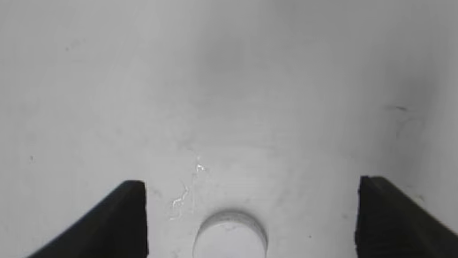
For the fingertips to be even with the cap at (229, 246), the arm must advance 0.085 m.
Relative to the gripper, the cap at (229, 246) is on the left.
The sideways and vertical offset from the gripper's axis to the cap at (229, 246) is 0.011 m to the left and 0.085 m down.
